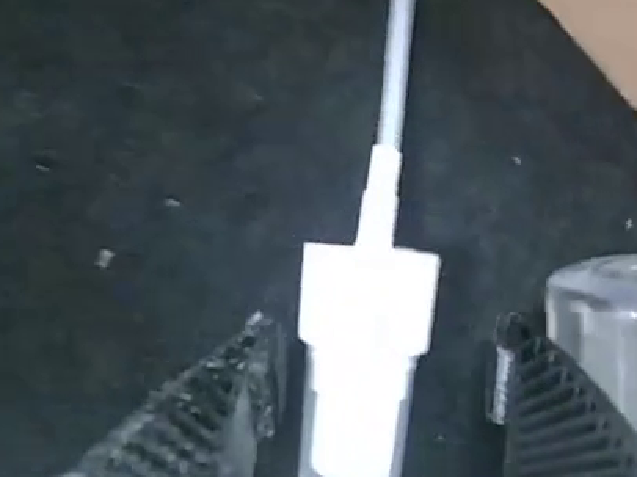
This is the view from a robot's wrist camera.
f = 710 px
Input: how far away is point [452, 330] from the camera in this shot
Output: It's roughly 132mm from the lens.
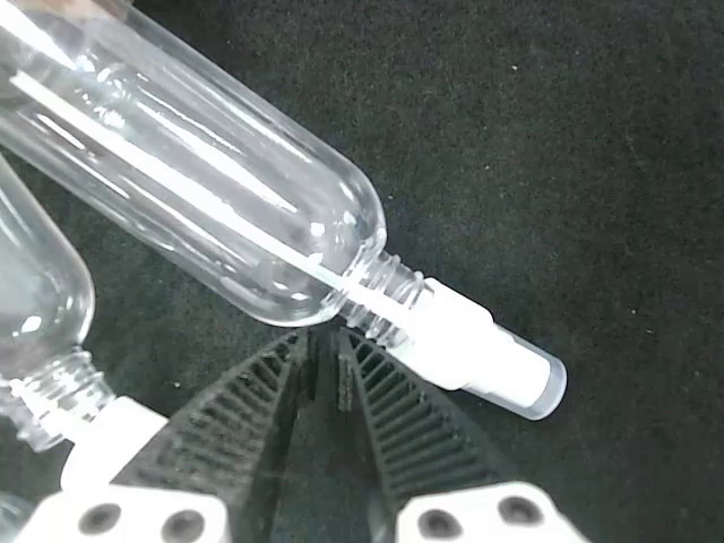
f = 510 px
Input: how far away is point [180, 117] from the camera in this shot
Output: It's roughly 134mm from the lens.
